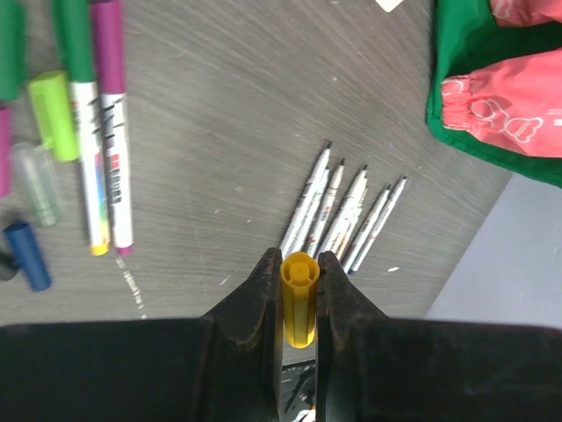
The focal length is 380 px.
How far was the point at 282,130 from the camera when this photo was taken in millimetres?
285

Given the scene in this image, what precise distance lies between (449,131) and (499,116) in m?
0.077

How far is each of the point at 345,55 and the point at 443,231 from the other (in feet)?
1.362

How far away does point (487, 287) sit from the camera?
2.359ft

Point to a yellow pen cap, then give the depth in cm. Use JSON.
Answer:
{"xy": [299, 299], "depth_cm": 9.4}

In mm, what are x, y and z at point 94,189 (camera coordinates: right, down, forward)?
(-100, -12, 209)

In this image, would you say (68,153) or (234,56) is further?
(234,56)

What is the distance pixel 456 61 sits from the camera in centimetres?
37.7

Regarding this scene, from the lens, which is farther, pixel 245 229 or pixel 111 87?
pixel 245 229

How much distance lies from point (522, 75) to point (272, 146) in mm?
246

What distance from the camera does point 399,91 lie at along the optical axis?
1.163 ft

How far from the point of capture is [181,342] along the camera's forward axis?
3.3 centimetres

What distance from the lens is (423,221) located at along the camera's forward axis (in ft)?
1.756

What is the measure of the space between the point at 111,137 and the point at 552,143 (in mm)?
375

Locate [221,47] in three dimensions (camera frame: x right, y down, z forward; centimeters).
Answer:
(-3.5, -9.6, 22.6)

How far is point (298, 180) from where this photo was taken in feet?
1.059

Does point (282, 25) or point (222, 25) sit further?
point (282, 25)

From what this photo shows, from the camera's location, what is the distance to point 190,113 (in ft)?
0.765
